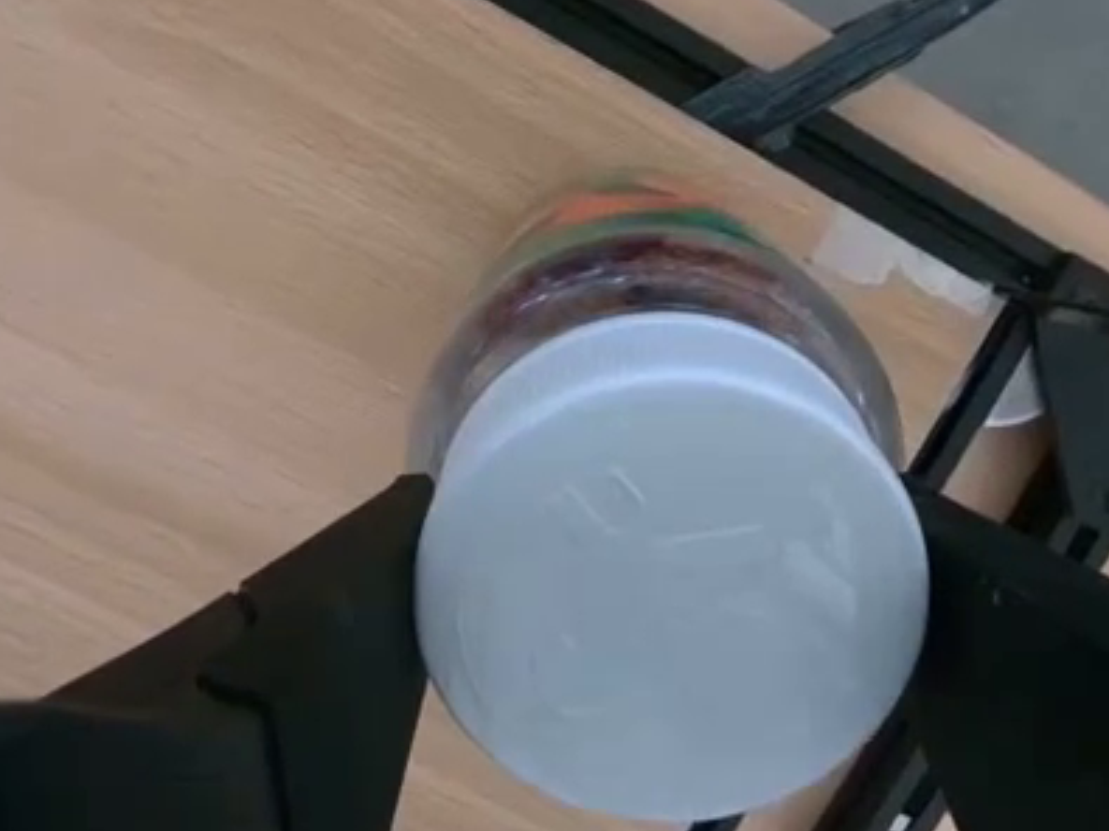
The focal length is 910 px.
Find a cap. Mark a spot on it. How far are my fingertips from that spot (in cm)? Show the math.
Where the fingertips would meet: at (668, 510), depth ≈ 10.9 cm
Cap: at (675, 554), depth ≈ 8.6 cm
Forward = object depth - fingertip depth = 8.6 - 10.9 = -2.3 cm
Right of the fingertips ≈ -0.2 cm
Down from the fingertips ≈ 0.0 cm
Distance = √(forward² + right² + down²) = √((-2.3)² + (-0.2)² + 0.0²) = 2.3 cm
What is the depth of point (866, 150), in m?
0.23
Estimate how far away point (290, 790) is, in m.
0.06
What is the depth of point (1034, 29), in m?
0.90
